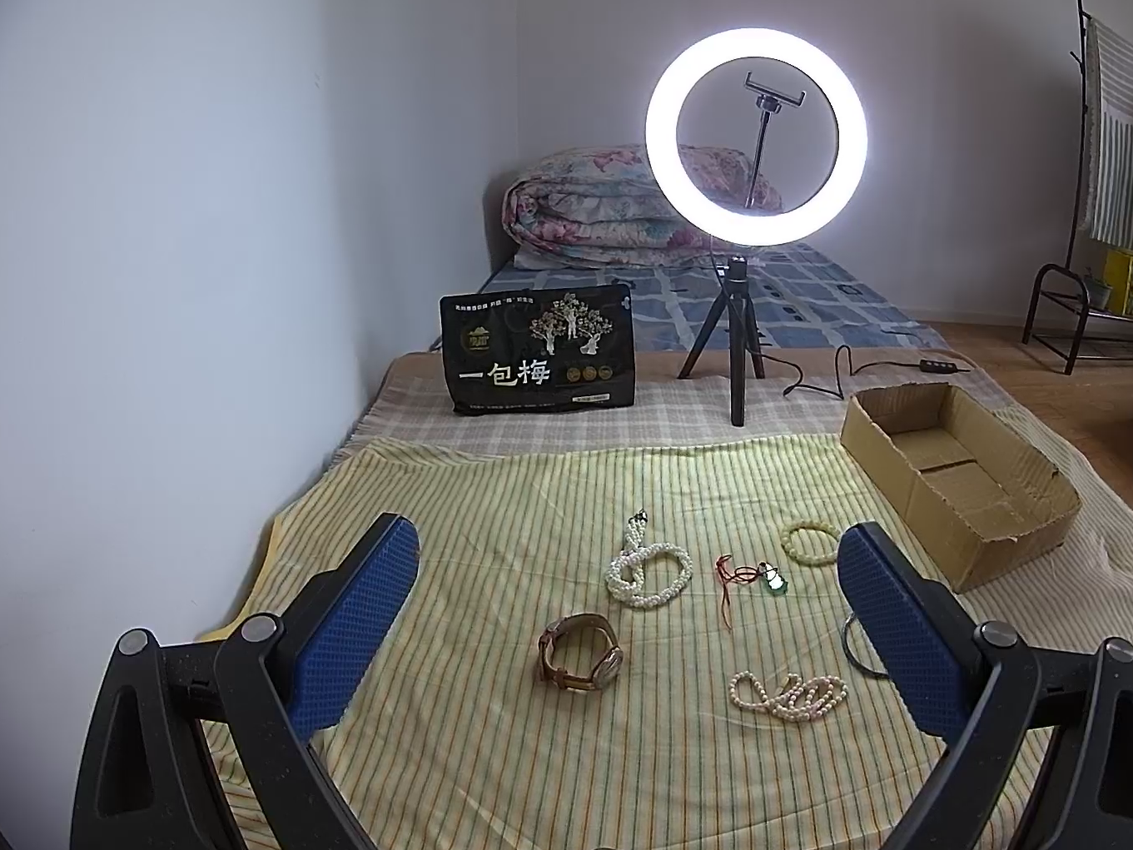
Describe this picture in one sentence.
A two-jawed gripper with blue pads faces a striped cloth on which jewelry and a wristwatch are spread out, with an open cardboard box, a black package, a glowing ring light and folded floral bedding further back.
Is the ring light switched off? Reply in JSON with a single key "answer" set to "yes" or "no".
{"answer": "no"}
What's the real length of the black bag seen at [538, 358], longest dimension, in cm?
23.7 cm.
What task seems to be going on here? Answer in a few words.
Picking up jewelry, perhaps to box it
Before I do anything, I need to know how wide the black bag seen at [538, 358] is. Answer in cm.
15.0 cm.
